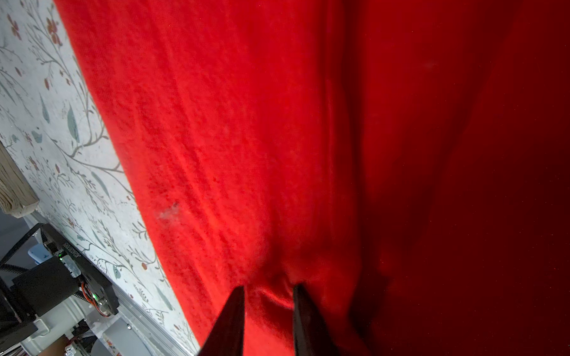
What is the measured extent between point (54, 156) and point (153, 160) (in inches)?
7.00

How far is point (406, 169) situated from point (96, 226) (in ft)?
0.907

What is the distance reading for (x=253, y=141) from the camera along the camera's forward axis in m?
0.071

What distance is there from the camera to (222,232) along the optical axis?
0.322ft

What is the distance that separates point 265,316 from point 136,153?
10.3cm

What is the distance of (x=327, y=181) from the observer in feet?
0.217

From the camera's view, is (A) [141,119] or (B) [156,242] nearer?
(A) [141,119]

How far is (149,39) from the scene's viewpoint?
7.5 centimetres

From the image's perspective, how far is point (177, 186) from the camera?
0.338 ft

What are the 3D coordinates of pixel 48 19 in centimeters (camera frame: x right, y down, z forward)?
(-12.9, -8.2, 10.6)

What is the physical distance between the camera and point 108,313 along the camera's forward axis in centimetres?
30.4

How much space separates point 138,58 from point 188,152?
40mm

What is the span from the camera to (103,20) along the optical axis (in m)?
0.083

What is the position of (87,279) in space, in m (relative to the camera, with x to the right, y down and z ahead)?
(-0.289, 0.139, 0.290)

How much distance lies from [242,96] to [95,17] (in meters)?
0.081

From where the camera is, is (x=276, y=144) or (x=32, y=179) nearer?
(x=276, y=144)

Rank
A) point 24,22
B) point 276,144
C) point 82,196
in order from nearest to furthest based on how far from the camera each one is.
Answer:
point 276,144 < point 24,22 < point 82,196

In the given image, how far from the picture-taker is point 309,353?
0.062 metres

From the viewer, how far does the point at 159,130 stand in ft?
0.300

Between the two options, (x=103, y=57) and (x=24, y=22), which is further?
(x=24, y=22)

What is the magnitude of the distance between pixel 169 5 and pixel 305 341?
10.8 cm

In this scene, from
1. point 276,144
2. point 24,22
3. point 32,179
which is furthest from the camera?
point 32,179

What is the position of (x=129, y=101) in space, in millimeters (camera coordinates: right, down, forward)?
(-74, -34, 95)
